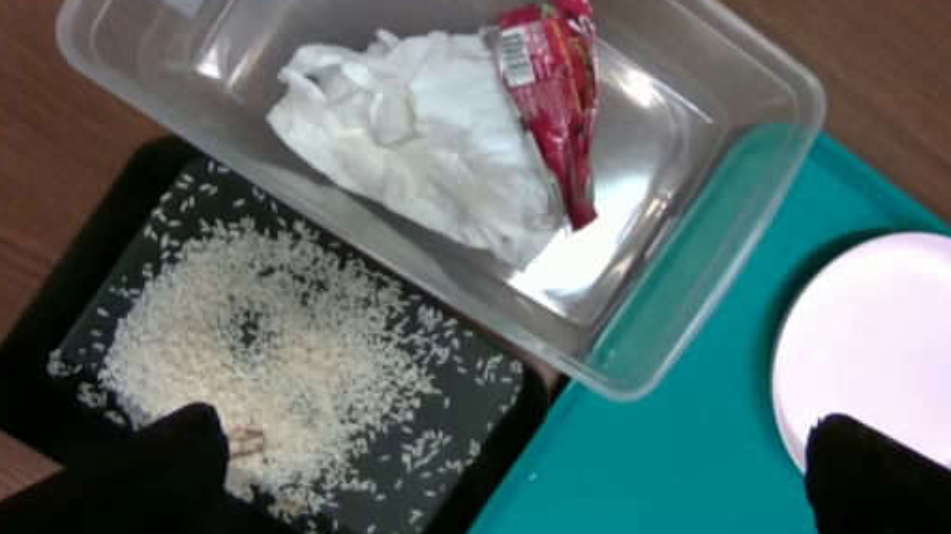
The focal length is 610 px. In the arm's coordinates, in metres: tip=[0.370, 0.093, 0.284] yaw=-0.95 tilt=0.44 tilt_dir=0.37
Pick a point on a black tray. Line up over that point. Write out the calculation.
Black tray: pixel (32, 407)
Where the gripper would land: (465, 261)
Offset right in the picture ~ -0.254 m
Offset up in the picture ~ -0.087 m
Picture right, in the arm's axes = (cos(yaw), sin(yaw)) = (cos(-0.95), sin(-0.95)) = (0.582, -0.813)
Picture up, in the arm's axes = (-sin(yaw), cos(yaw)) = (0.813, 0.582)
Move = offset right * picture right + offset up * picture up = -0.254 * (0.582, -0.813) + (-0.087) * (0.813, 0.582) = (-0.219, 0.156) m
Goal = tip + move = (0.370, 0.093) + (-0.219, 0.156) = (0.151, 0.249) m
Distance to move = sqrt((-0.219)**2 + 0.156**2) = 0.269 m
Lined up before moving (within 0.02 m)? 0.269 >= 0.02, so no
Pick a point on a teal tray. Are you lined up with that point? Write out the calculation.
Teal tray: pixel (653, 476)
Where the gripper would land: (465, 261)
Offset right in the picture ~ 0.124 m
Offset up in the picture ~ -0.143 m
Picture right, in the arm's axes = (cos(yaw), sin(yaw)) = (cos(-0.95), sin(-0.95)) = (0.582, -0.813)
Picture up, in the arm's axes = (-sin(yaw), cos(yaw)) = (0.813, 0.582)
Move = offset right * picture right + offset up * picture up = 0.124 * (0.582, -0.813) + (-0.143) * (0.813, 0.582) = (-0.044, -0.184) m
Goal = tip + move = (0.370, 0.093) + (-0.044, -0.184) = (0.326, -0.091) m
Distance to move = sqrt((-0.044)**2 + (-0.184)**2) = 0.189 m
Lined up (within 0.02 m)? 0.189 >= 0.02, so no
